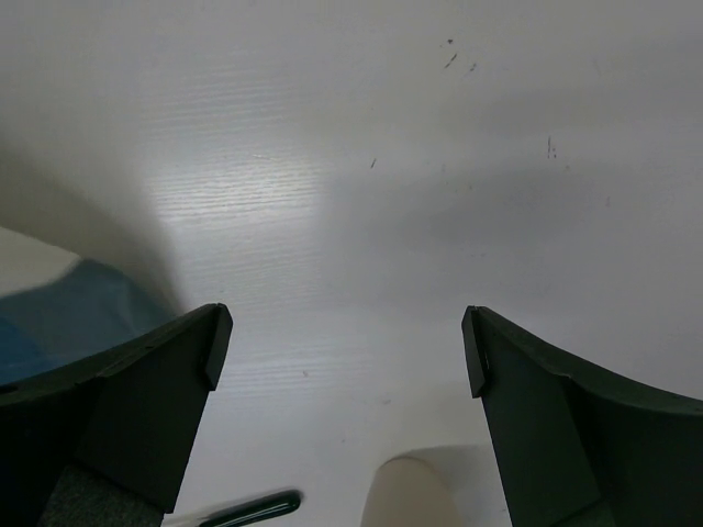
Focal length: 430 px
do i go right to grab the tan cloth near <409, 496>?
Yes.
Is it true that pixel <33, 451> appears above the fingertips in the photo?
No.
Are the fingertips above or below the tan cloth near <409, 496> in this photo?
Above.
